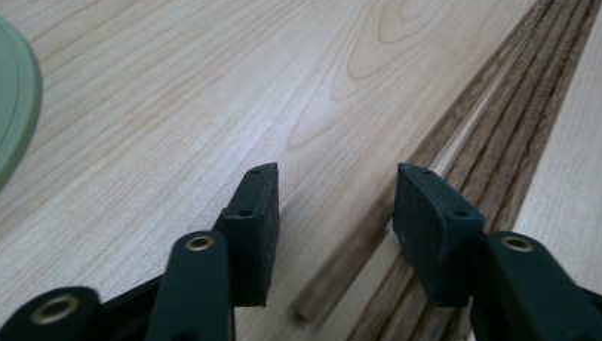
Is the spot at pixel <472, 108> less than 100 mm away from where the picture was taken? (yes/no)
no
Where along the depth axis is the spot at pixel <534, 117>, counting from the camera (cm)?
I'd say 13.6 cm.
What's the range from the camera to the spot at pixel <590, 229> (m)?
It's about 0.115 m away.
